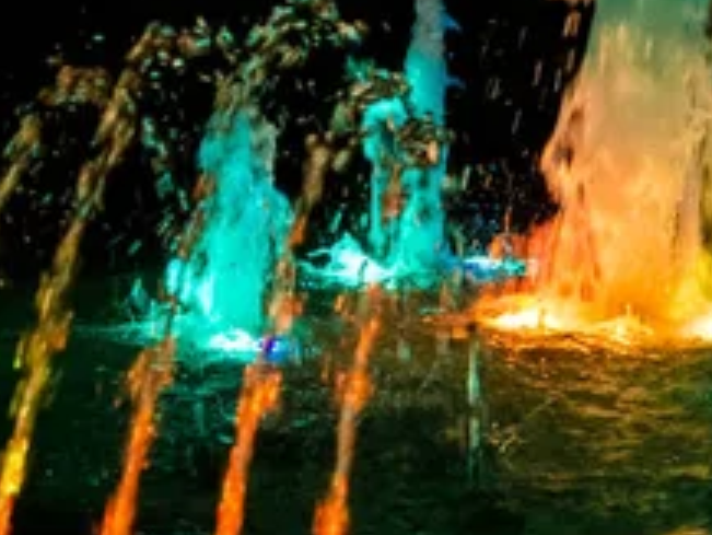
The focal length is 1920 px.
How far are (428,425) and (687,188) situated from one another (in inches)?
159

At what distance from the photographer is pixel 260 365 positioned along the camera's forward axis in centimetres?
981

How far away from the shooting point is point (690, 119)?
11957 millimetres

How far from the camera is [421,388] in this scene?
30.1 ft

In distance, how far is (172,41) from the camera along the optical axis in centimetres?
2409

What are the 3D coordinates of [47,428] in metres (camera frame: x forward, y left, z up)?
(8.42, 1.33, -0.69)

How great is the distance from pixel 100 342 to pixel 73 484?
8.96 ft

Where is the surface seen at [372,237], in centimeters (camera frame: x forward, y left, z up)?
(1436, -12, 22)

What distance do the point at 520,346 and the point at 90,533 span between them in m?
3.93

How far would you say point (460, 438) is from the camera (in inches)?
321

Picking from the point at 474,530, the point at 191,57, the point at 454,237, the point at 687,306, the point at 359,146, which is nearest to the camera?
the point at 474,530

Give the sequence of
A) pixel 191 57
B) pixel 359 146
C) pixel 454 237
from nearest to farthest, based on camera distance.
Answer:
pixel 454 237
pixel 359 146
pixel 191 57

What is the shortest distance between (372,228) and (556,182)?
1.46 meters

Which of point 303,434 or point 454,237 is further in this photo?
point 454,237

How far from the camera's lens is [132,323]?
10.8 m

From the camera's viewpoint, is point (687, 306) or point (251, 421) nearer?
point (251, 421)

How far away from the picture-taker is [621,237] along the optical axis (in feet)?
38.4

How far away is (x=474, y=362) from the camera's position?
32.3 ft

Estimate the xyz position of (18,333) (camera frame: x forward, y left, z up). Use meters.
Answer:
(10.52, 1.82, -0.35)

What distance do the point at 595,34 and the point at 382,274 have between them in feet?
7.25

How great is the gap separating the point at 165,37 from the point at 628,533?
16.2 m

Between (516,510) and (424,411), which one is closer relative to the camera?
(516,510)

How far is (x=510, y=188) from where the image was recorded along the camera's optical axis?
687 inches
